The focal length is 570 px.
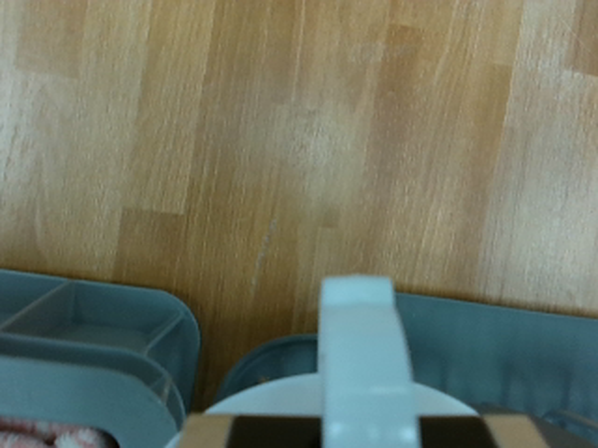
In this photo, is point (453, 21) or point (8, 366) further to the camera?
point (453, 21)

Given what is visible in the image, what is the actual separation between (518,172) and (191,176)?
16.2cm

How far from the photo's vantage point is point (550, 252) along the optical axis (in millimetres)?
294

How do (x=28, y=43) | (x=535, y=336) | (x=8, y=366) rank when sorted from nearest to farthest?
1. (x=8, y=366)
2. (x=28, y=43)
3. (x=535, y=336)

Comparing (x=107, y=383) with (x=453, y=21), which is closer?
(x=107, y=383)

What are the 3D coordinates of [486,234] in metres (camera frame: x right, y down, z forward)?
(0.090, 0.006, 0.289)

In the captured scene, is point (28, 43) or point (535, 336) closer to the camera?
point (28, 43)

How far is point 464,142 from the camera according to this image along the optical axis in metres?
0.284

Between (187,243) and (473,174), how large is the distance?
144mm

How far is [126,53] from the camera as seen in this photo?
10.20 inches

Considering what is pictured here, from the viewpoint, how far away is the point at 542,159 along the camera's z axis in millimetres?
290

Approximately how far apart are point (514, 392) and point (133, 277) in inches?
7.41

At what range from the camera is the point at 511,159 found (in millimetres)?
288

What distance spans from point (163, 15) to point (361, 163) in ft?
0.372

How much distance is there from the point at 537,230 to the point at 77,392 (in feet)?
0.756

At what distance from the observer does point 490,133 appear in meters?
0.285

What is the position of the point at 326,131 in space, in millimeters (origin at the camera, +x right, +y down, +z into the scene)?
(8, -44, 274)

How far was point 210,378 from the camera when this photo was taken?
27.4 centimetres

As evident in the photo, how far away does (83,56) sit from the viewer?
0.842 feet

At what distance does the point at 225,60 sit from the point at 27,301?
13.7cm

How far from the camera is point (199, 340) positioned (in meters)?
0.259

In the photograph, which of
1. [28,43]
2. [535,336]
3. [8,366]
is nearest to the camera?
[8,366]

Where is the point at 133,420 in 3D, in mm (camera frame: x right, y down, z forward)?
(-46, 52, 152)
